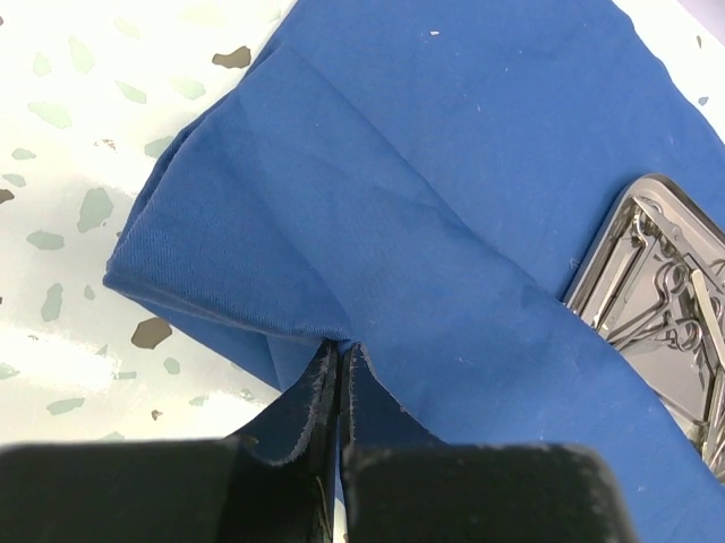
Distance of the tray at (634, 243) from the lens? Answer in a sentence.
It's roughly 30.9 cm from the lens.
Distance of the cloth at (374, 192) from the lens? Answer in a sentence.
It's roughly 22.1 cm from the lens.
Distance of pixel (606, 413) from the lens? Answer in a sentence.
It's roughly 25.4 cm from the lens.
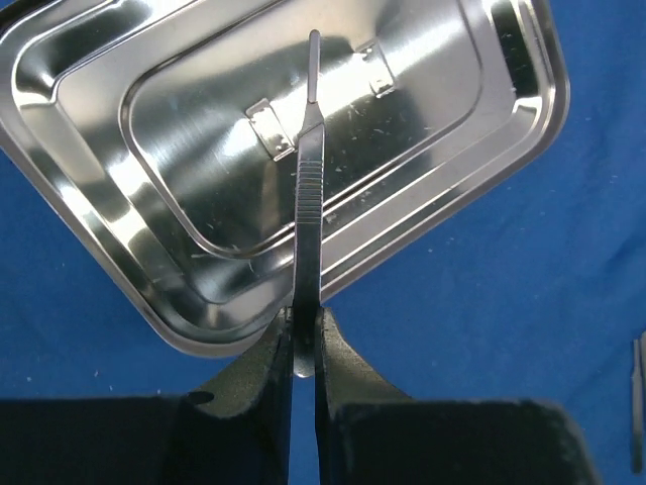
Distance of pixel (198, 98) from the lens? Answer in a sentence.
It's roughly 16.9 cm from the lens.
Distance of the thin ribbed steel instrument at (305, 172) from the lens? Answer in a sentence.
It's roughly 14.0 cm from the lens.
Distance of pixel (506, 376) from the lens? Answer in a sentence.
It's roughly 24.9 cm from the lens.
